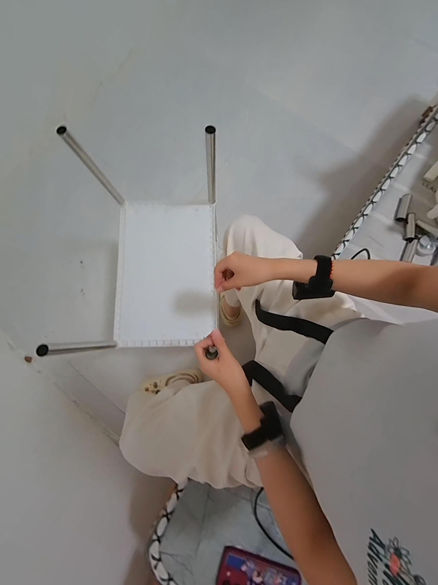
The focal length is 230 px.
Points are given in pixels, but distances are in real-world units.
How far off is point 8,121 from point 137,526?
193.9 cm

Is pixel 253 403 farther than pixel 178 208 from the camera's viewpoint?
No

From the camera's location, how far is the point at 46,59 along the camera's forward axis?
1178mm

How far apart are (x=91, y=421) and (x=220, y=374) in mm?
817

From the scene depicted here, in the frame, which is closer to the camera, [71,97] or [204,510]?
[204,510]

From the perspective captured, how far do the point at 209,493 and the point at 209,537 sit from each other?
0.236 feet

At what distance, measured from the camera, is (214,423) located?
0.494 meters

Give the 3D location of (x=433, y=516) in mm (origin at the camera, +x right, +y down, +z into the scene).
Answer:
(129, 134, 139)

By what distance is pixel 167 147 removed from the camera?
149.2 cm

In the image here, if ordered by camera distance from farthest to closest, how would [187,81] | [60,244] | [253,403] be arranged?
[187,81] > [60,244] > [253,403]

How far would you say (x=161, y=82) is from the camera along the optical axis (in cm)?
125.4

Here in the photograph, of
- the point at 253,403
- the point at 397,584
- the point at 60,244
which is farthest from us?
the point at 60,244

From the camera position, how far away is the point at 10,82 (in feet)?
3.965

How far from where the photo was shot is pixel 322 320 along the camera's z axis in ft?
1.513

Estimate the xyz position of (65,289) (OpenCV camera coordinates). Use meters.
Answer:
(-0.676, -0.012, 1.025)

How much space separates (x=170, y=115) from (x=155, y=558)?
1.822m

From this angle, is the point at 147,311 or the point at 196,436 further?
the point at 147,311

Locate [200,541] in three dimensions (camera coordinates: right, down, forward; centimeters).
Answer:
(-3.9, 51.3, 48.1)

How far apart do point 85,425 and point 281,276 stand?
0.952 meters

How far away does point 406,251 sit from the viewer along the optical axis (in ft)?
2.091

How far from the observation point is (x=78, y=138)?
1396 millimetres

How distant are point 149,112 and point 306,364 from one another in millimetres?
1603

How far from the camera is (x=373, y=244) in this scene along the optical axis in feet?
2.067
